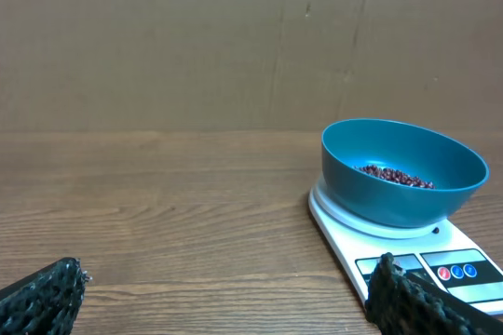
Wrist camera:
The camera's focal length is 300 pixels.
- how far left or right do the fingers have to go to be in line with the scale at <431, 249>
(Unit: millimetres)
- right 209 millimetres
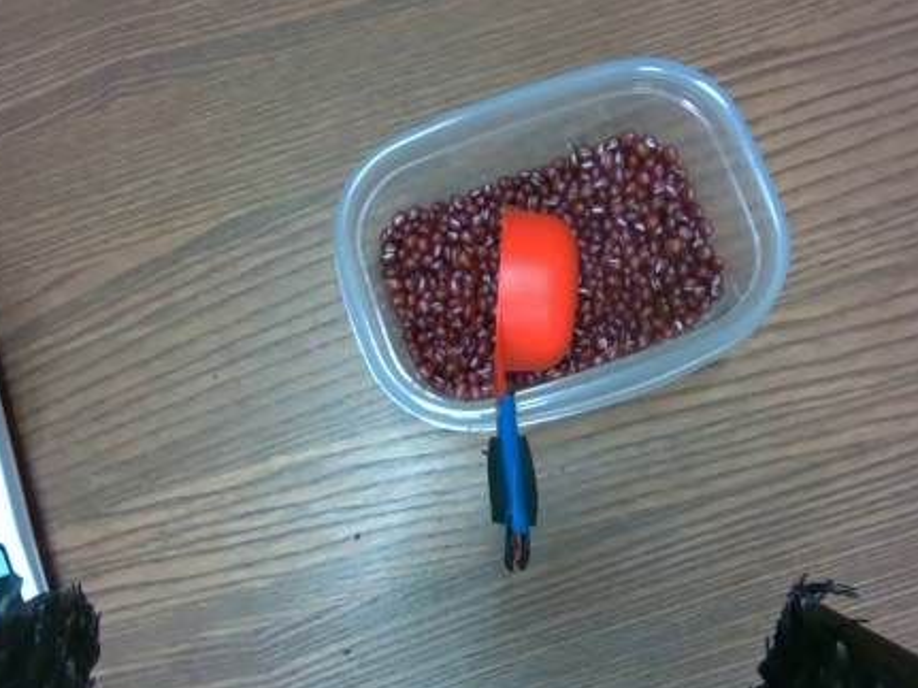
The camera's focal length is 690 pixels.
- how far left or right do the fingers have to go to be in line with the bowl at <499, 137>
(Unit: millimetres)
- right 22 millimetres
